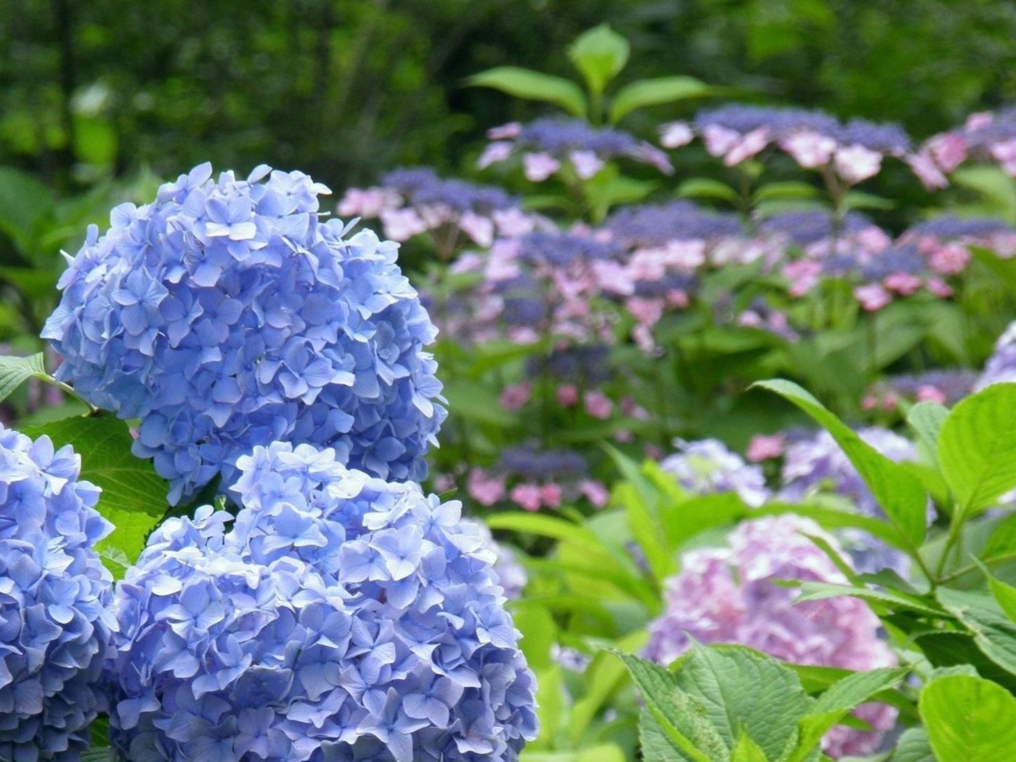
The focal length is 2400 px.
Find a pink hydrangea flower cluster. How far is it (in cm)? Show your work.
Pixel: (772, 614)
Opposite edges: (683, 554), (895, 712)
Size in the image = √((895 − 683)² + (712 − 554)²) = 264 px
True size ≈ 16.1 cm
Distance = focal length × true size ÷ size in the image = 2400 × 16.1 ÷ 264 = 146.4 cm
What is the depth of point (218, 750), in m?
0.851
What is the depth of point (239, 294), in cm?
94.8
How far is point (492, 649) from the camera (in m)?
0.874
